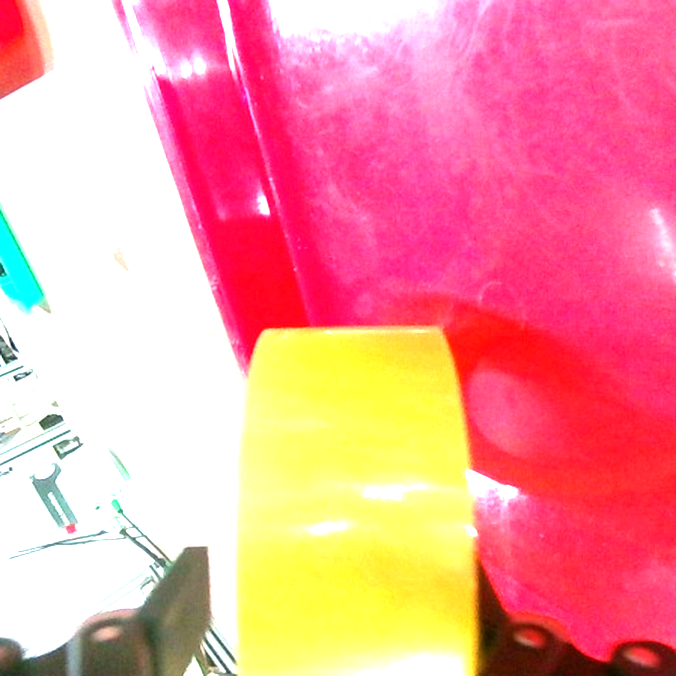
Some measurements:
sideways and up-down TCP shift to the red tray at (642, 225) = Right 6.7 cm; up 9.3 cm.
